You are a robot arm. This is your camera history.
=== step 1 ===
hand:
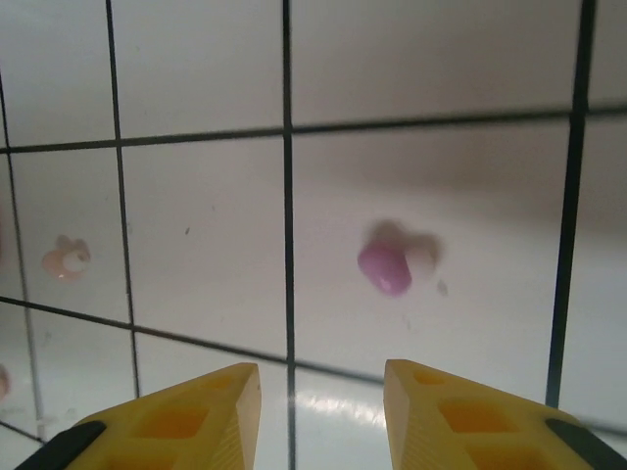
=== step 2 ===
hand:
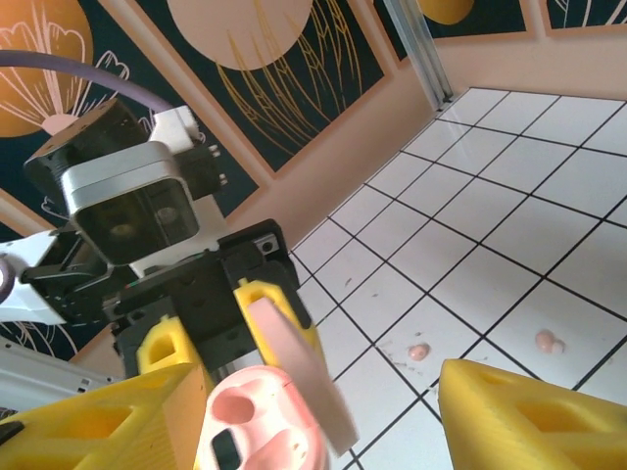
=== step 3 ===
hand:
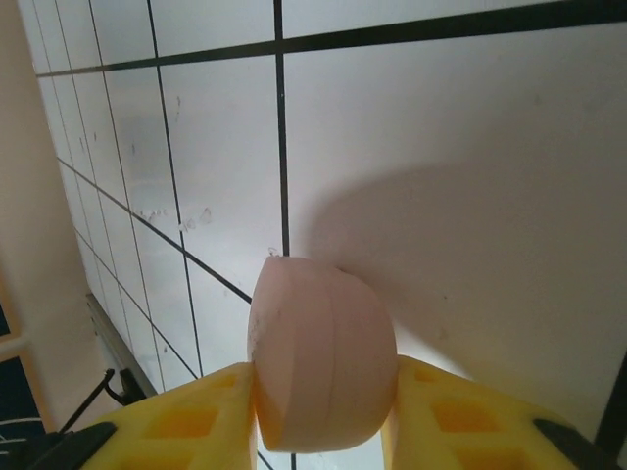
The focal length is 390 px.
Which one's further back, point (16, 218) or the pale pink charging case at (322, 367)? Point (16, 218).
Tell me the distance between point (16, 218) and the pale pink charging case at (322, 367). 0.647 meters.
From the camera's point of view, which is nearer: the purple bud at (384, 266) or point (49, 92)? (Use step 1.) The purple bud at (384, 266).
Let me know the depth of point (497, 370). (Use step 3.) 0.086 meters.
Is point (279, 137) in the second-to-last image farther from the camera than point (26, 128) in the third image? Yes.
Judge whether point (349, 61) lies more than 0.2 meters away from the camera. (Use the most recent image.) No.
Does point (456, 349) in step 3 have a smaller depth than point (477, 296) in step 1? Yes.
